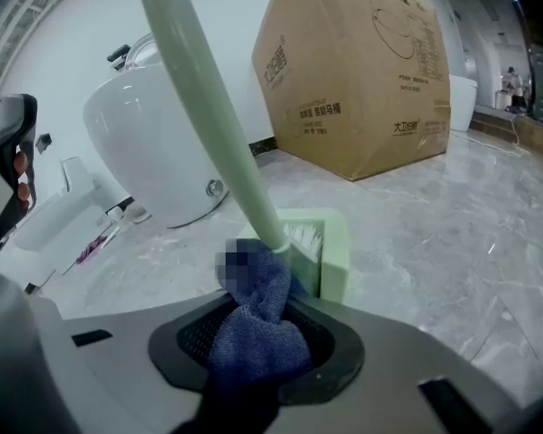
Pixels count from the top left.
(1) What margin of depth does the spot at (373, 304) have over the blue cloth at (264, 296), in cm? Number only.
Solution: 6
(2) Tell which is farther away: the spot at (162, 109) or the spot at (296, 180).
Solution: spot at (296, 180)
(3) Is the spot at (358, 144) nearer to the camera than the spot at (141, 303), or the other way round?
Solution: spot at (141, 303)
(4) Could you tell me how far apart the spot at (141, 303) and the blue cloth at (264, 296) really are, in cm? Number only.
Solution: 31
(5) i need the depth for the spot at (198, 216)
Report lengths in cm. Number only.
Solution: 43
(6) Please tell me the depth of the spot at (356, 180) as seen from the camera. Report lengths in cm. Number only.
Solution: 39
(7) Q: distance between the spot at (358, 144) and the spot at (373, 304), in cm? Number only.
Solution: 35
